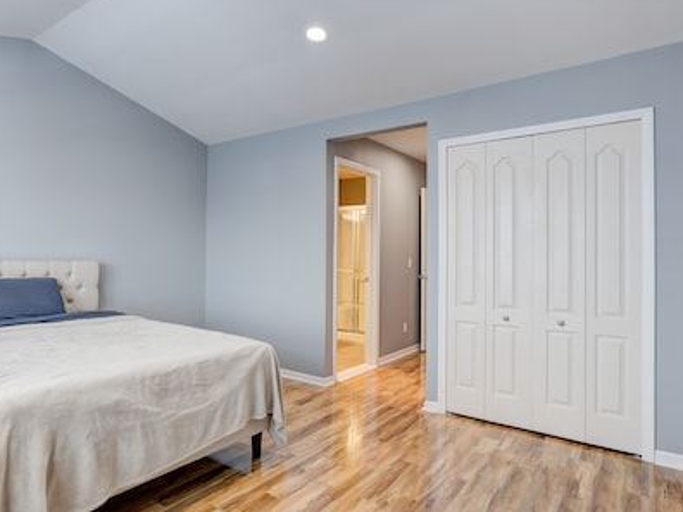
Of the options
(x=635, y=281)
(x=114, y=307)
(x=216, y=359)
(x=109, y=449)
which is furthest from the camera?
(x=114, y=307)

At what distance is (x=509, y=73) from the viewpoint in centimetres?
343

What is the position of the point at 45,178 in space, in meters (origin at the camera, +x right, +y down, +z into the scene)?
(-2.45, -0.64, 3.71)

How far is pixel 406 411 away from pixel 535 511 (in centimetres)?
144

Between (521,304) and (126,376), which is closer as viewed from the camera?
(126,376)

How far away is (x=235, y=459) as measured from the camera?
9.16 feet

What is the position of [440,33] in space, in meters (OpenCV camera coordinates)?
(0.59, -1.38, 3.10)

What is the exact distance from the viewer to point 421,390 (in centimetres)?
438

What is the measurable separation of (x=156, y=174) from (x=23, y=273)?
1568 millimetres

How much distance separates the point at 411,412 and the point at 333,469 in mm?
1186

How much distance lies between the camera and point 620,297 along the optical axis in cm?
319

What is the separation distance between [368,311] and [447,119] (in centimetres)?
219

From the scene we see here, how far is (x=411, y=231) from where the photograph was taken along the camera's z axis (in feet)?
19.5

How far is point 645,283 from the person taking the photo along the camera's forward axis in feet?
10.2

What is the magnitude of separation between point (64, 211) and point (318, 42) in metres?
2.50

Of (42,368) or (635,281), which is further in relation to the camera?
(635,281)

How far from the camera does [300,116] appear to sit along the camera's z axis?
4333 millimetres

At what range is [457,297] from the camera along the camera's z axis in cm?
371

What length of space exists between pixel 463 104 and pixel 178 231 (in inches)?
115

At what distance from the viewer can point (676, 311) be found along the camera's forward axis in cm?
303

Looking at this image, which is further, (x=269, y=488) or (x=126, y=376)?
(x=269, y=488)

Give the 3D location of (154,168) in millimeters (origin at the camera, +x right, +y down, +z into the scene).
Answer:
(-1855, -866, 4564)

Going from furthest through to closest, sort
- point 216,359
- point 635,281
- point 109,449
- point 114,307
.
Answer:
point 114,307 → point 635,281 → point 216,359 → point 109,449
